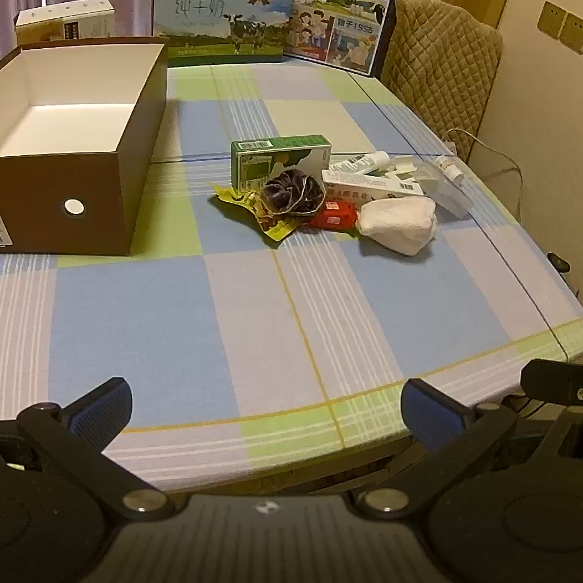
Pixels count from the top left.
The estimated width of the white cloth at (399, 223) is 5.5 cm.
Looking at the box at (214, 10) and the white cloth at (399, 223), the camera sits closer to the white cloth.
